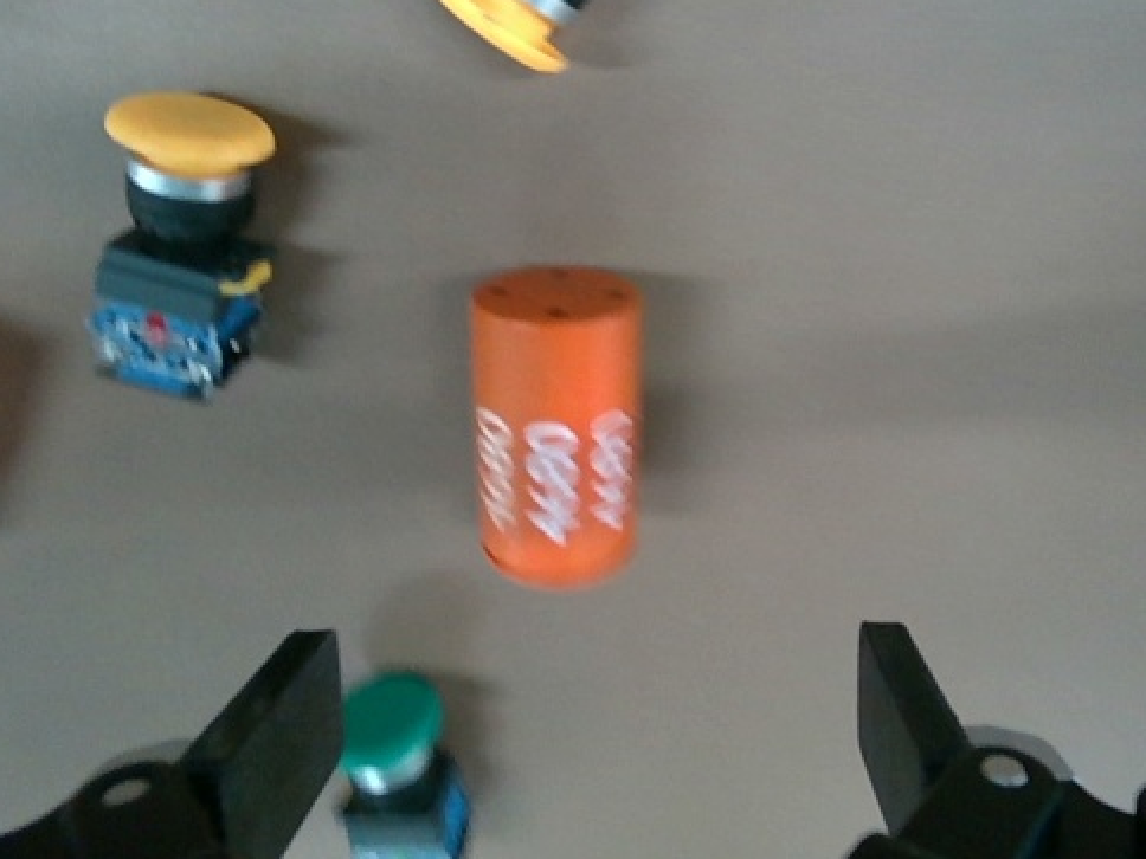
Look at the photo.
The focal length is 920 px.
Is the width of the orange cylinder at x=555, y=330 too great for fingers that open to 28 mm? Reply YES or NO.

YES

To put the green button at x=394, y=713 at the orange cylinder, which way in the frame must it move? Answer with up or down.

up

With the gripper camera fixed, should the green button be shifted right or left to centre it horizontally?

right

